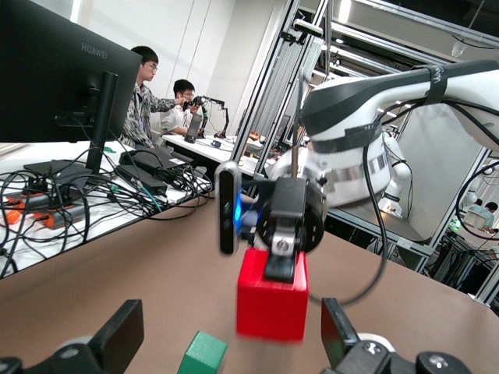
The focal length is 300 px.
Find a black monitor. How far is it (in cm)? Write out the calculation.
Pixel: (68, 78)
Endpoints: (35, 141), (74, 24)
Size in the image = sqrt((74 - 35)**2 + (141 - 24)**2) = 123 px
Actual size ~ 32.2 cm
Depth = focal length * actual size / size in the image = 300 * 32.2 / 123 = 78.5 cm
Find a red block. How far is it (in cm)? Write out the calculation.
Pixel: (270, 307)
Endpoints: (237, 291), (307, 298)
Size in the image = sqrt((307 - 237)**2 + (298 - 291)**2) = 70 px
Actual size ~ 6.9 cm
Depth = focal length * actual size / size in the image = 300 * 6.9 / 70 = 29.6 cm
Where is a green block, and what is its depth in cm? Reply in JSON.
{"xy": [203, 356], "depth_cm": 41.4}
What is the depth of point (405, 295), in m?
1.009
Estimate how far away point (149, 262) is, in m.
0.663
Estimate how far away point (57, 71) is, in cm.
77.4
